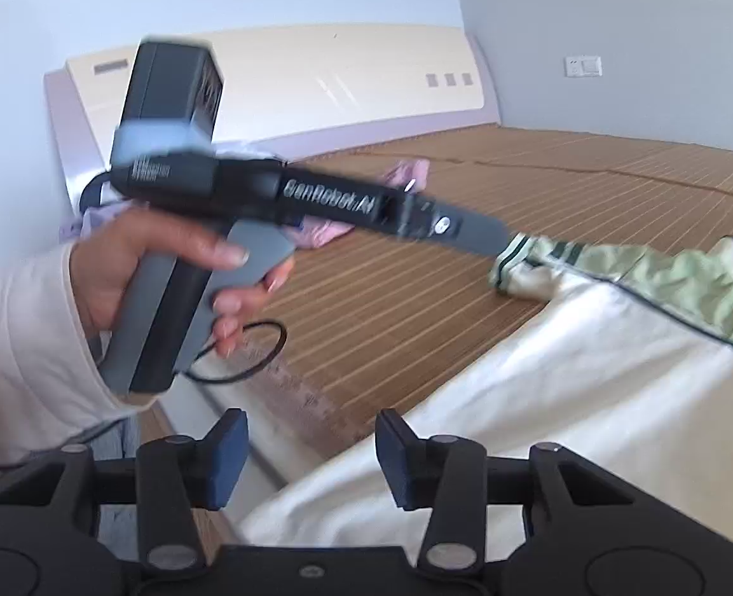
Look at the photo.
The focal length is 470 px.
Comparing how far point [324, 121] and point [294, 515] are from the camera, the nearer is point [294, 515].
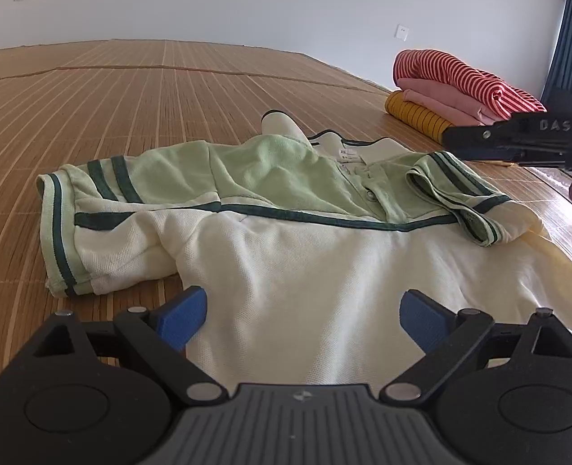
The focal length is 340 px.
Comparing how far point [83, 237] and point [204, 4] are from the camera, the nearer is point [83, 237].
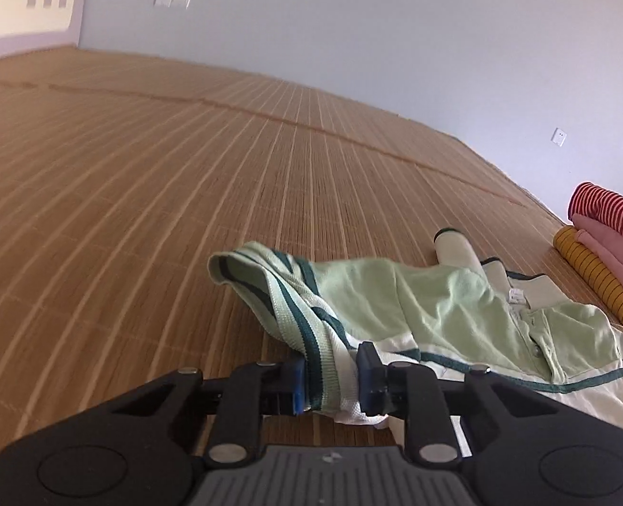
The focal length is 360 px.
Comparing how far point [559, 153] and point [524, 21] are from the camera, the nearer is point [524, 21].
